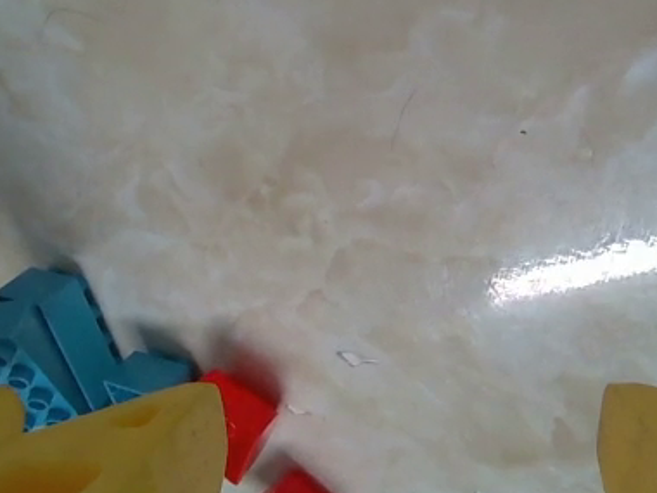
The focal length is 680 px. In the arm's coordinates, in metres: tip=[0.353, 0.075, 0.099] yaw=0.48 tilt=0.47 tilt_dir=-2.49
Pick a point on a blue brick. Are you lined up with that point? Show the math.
Blue brick: pixel (144, 372)
Spot straight below the gripper: (580, 135)
Gap right in the image ≈ -0.164 m
Gap up in the image ≈ -0.144 m
Image right, in the arm's axes = (cos(yaw), sin(yaw)) = (cos(0.48), sin(0.48)) = (0.887, 0.462)
Image up, in the arm's axes = (-sin(yaw), cos(yaw)) = (-0.462, 0.887)
Move = gap right × image right + gap up × image up = -0.164 × (0.887, 0.462) + (-0.144) × (-0.462, 0.887) = (-0.079, -0.203) m
New position = tip + move = (0.353, 0.075) + (-0.079, -0.203) = (0.274, -0.128) m
Length of the move = √((-0.079)² + (-0.203)²) = 0.218 m
Lined up (within 0.02 m)? 0.218 ≥ 0.02, so no
